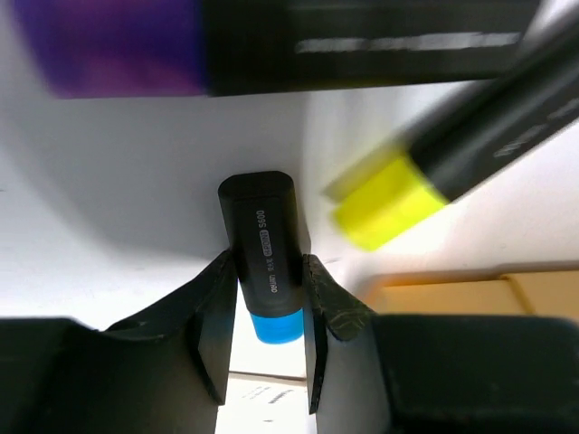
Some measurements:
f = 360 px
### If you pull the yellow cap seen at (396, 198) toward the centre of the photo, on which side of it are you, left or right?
left

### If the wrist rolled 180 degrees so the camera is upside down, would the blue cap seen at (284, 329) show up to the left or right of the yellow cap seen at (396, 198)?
right

